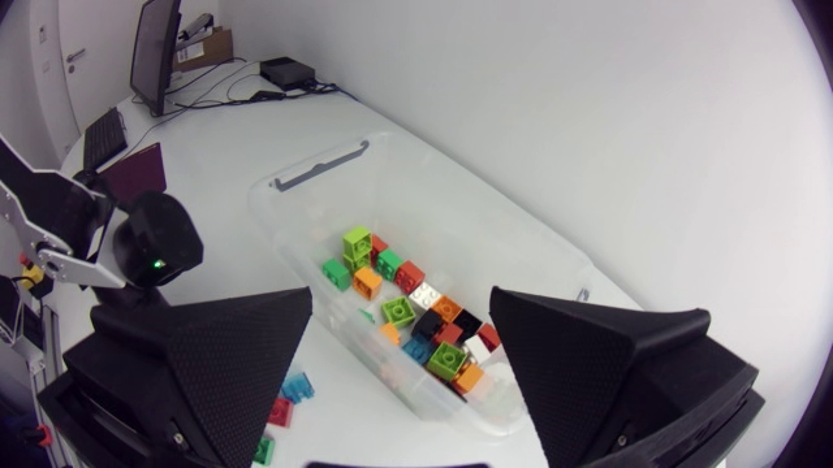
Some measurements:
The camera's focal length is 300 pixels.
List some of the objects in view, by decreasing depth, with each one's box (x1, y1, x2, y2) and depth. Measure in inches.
- brown cardboard box: [173, 27, 234, 72]; 59.1 in
- green toy block: [376, 248, 403, 281]; 14.9 in
- green toy block: [342, 254, 371, 274]; 14.8 in
- red toy block: [394, 260, 426, 294]; 14.7 in
- green toy block: [342, 226, 372, 259]; 14.4 in
- orange toy block: [353, 266, 383, 300]; 14.0 in
- green toy block: [323, 259, 351, 291]; 13.9 in
- green toy block: [381, 296, 415, 328]; 13.8 in
- red toy block: [478, 322, 501, 351]; 12.8 in
- red toy block: [432, 324, 462, 344]; 12.5 in
- clear plastic bin: [249, 133, 594, 436]; 12.4 in
- blue toy block: [402, 335, 433, 365]; 12.2 in
- green toy block: [427, 342, 466, 381]; 11.5 in
- orange toy block: [452, 364, 484, 394]; 11.2 in
- blue toy block: [281, 373, 315, 404]; 9.9 in
- red toy block: [268, 398, 293, 428]; 9.2 in

